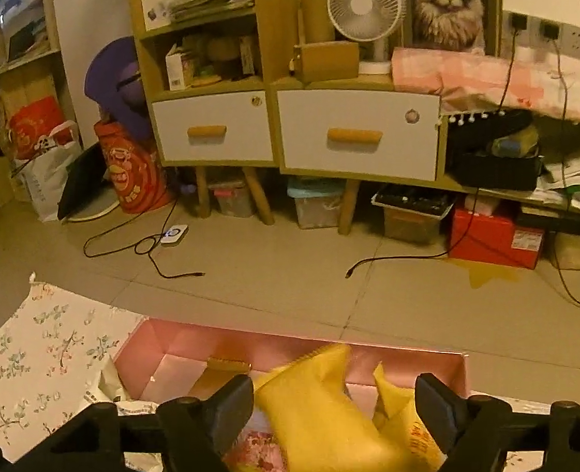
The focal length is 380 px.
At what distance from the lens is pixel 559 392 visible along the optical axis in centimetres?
54.1

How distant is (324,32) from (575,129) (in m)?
0.634

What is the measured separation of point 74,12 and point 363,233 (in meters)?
1.532

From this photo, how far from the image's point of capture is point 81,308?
396 millimetres

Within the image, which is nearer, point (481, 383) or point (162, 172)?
point (481, 383)

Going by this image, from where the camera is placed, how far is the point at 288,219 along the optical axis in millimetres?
1132

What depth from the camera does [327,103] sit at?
2.700 feet

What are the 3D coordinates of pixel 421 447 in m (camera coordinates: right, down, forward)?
(0.066, 0.107, 0.167)

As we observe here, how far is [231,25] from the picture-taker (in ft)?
3.242

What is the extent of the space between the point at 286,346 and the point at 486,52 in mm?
942

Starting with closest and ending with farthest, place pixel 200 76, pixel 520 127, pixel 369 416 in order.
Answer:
pixel 369 416, pixel 520 127, pixel 200 76

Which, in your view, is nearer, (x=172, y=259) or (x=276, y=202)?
(x=172, y=259)

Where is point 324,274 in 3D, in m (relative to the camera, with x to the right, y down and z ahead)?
(0.083, 0.091, 0.918)

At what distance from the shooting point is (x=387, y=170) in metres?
0.856

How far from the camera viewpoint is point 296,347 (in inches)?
10.55

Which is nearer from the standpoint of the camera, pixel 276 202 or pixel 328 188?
pixel 328 188

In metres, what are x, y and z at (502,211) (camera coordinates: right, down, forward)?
(0.497, -0.072, 0.815)

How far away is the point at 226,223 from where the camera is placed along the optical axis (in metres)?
1.169

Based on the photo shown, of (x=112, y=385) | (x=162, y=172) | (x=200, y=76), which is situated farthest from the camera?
(x=162, y=172)

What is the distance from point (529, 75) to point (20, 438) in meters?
1.000

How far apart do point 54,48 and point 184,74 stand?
102.1cm

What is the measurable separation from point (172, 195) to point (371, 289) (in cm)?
81.5

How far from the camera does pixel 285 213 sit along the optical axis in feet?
3.770
